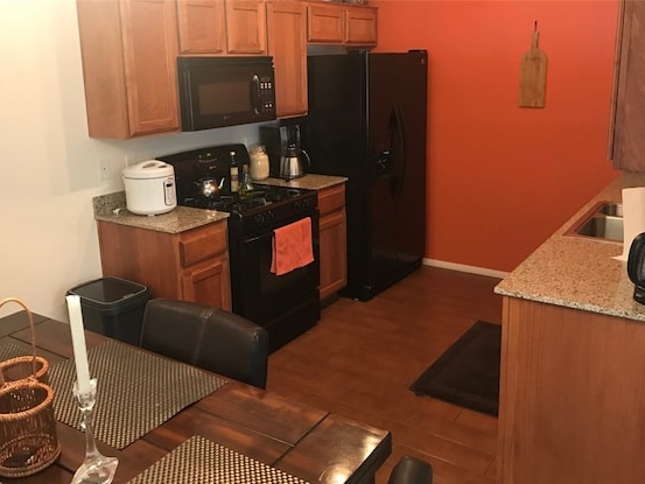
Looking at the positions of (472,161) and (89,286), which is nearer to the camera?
(89,286)

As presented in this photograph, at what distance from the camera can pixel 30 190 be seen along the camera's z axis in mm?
3046

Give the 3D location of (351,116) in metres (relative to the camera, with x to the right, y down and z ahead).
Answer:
(0.19, -0.84, 4.32)

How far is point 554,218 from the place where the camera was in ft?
15.4

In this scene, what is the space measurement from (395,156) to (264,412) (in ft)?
10.7

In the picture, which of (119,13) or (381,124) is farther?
(381,124)

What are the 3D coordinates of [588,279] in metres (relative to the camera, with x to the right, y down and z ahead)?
(0.90, 0.13, 2.21)

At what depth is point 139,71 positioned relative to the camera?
313 centimetres

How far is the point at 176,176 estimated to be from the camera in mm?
3735

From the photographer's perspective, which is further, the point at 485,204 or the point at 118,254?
the point at 485,204

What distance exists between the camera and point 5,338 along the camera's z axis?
203cm

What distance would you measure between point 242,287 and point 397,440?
1.19 metres

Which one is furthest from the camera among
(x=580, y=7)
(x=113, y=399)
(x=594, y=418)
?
(x=580, y=7)

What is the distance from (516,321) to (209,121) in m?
2.09

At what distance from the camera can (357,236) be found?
4533 mm

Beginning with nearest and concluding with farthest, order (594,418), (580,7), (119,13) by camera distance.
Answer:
1. (594,418)
2. (119,13)
3. (580,7)

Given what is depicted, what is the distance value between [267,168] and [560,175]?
206 cm

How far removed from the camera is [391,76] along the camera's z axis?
4.46 m

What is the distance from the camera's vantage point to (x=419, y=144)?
4.97 m

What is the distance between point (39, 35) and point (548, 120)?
10.9 ft

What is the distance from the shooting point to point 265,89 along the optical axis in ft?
12.6

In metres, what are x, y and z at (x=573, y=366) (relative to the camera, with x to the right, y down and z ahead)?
(0.80, 0.40, 2.10)

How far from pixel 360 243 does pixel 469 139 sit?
121 cm
